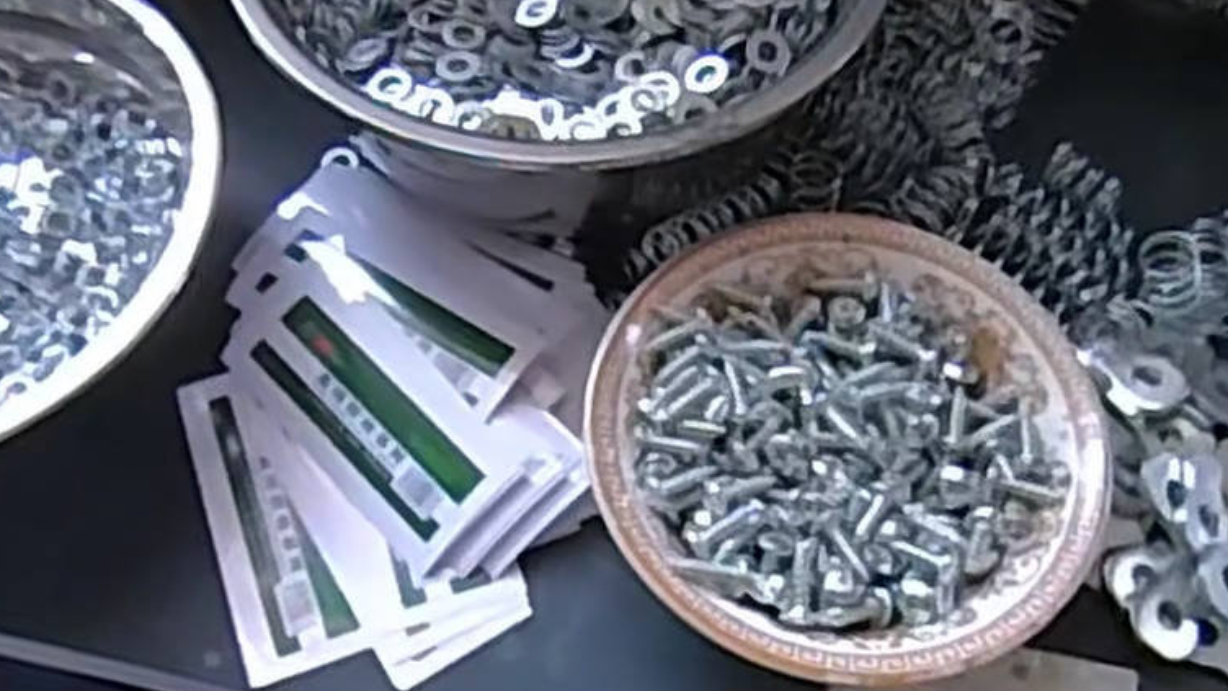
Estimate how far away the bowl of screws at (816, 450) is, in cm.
32.2
